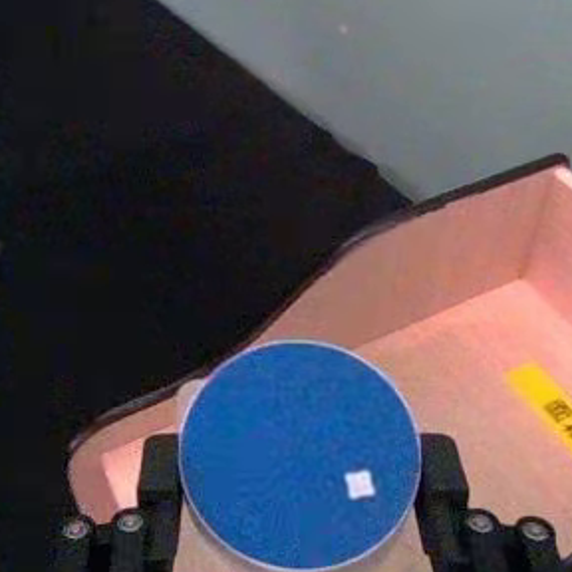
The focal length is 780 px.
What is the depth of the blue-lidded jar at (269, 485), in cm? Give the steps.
Physical size ≈ 4.4 cm
Endpoints: (185, 492), (419, 474)
Apparent size = √((419 - 185)² + (492 - 474)²) = 235 px
Depth = focal length × physical size / apparent size = 780 × 4.4 / 235 = 14.6 cm
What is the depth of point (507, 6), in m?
0.354
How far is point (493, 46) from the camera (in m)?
0.371
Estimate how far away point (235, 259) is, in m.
0.436
